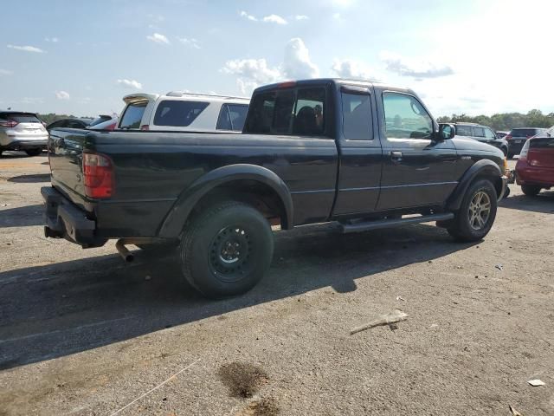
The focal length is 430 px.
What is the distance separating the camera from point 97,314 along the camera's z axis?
3562mm

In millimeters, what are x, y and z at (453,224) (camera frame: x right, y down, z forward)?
(2394, 229, 5883)

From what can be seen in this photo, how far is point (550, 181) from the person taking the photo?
31.7 feet

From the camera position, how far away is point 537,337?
10.9 feet

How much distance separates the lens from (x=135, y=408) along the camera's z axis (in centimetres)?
237

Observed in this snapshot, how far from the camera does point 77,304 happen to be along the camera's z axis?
372 cm

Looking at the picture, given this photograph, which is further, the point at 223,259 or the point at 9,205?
the point at 9,205

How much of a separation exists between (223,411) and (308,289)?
194 centimetres

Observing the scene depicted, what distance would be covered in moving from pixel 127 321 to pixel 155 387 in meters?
0.99

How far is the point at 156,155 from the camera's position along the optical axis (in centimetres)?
334

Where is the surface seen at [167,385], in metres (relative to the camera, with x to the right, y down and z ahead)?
(-0.66, 1.06, 2.59)

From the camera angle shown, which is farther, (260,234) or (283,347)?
(260,234)

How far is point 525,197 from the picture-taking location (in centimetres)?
1060

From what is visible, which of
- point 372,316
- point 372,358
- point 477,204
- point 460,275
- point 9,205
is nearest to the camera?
point 372,358

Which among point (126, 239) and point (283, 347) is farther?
point (126, 239)

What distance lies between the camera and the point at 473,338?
10.8ft

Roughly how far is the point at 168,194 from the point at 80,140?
787 millimetres

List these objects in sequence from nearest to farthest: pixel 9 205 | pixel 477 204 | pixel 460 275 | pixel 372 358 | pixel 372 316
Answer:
pixel 372 358 < pixel 372 316 < pixel 460 275 < pixel 477 204 < pixel 9 205

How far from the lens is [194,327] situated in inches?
132

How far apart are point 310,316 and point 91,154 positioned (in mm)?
2129

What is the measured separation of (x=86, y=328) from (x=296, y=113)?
124 inches

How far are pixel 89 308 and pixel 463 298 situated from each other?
3.37 m

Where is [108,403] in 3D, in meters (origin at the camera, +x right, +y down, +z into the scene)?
(-0.94, 1.09, 2.42)
